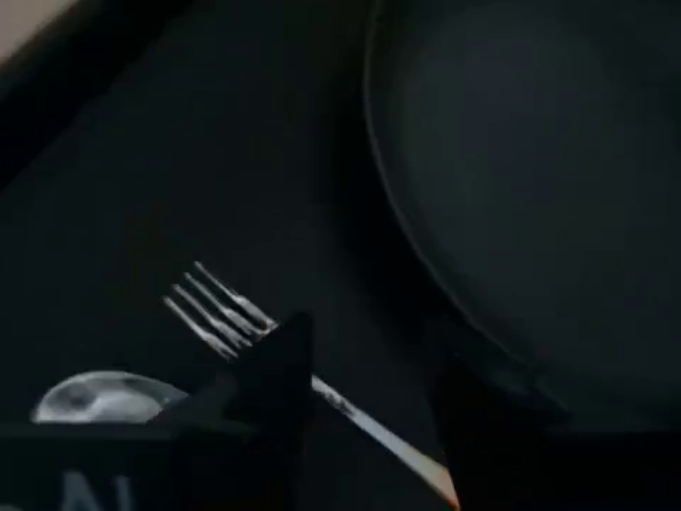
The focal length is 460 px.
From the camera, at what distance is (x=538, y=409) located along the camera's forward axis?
0.06 metres

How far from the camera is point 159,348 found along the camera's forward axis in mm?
170

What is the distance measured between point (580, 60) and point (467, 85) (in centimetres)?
7.8

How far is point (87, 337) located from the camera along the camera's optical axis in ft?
0.54

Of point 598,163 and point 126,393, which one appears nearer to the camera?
point 126,393

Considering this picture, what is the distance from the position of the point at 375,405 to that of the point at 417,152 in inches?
4.36

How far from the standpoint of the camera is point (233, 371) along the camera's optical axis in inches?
2.93

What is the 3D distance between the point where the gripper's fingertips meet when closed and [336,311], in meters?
0.08

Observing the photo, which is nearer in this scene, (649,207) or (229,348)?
(229,348)

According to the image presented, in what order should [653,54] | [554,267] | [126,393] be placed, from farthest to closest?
[653,54], [554,267], [126,393]

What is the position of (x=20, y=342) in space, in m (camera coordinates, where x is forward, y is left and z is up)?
(0.158, 0.113, -0.031)

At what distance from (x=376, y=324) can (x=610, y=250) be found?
0.12 meters

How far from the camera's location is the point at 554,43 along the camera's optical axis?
254mm

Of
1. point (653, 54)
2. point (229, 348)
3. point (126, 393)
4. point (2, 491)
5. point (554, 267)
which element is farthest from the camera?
point (653, 54)

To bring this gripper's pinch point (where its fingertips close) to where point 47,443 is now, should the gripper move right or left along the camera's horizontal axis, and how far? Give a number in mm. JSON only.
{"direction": "left", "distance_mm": 30}

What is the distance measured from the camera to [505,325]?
188 millimetres

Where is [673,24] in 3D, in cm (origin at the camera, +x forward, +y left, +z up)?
(25.9, -18.6, 12.9)

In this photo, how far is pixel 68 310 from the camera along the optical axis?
0.541 feet

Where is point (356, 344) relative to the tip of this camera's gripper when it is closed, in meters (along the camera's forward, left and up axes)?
(0.080, 0.001, -0.016)

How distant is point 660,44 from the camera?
10.18 inches

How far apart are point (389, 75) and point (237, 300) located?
0.396ft

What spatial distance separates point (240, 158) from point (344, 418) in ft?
0.38

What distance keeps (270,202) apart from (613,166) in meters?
0.18

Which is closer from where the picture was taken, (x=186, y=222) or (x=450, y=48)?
(x=186, y=222)

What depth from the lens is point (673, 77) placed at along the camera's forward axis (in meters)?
0.26

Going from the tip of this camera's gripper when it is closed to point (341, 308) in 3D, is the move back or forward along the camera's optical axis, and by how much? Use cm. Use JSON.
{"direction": "forward", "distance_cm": 8.2}

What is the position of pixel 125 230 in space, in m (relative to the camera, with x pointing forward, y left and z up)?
(0.178, 0.084, 0.010)
